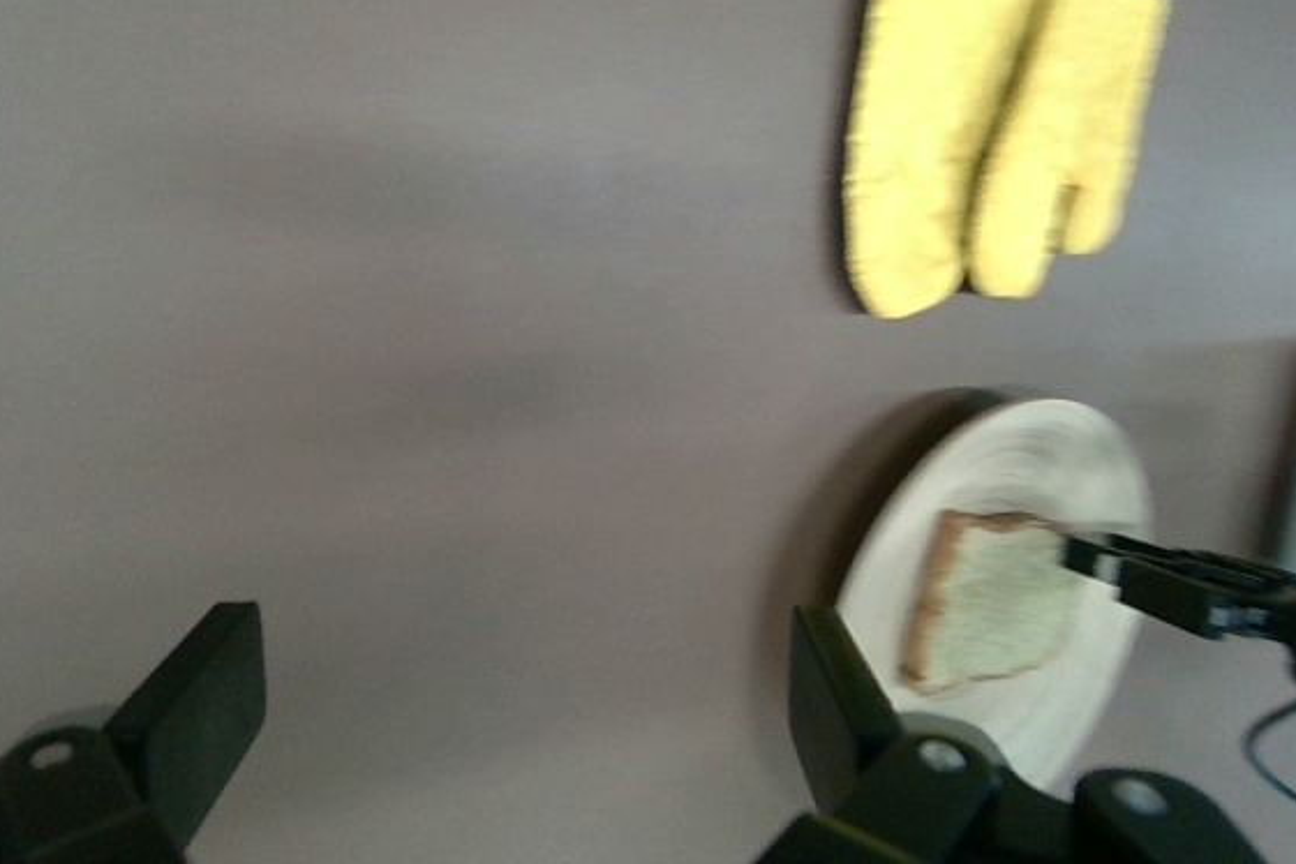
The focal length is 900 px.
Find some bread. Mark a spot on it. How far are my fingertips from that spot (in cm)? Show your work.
Where the fingertips would meet: at (526, 658), depth ~ 16.4 cm
Bread: at (999, 599), depth ~ 56.9 cm
Forward = object depth - fingertip depth = 56.9 - 16.4 = 40.5 cm
Right of the fingertips ~ 27.7 cm
Down from the fingertips ~ 11.7 cm
Straight-line distance = sqrt(forward**2 + right**2 + down**2) = sqrt(40.5**2 + 27.7**2 + 11.7**2) = 50.4 cm
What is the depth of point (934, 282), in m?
0.505
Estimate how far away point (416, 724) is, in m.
0.418
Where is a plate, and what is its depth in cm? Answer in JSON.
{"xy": [1049, 458], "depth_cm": 59.9}
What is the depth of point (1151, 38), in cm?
56.0
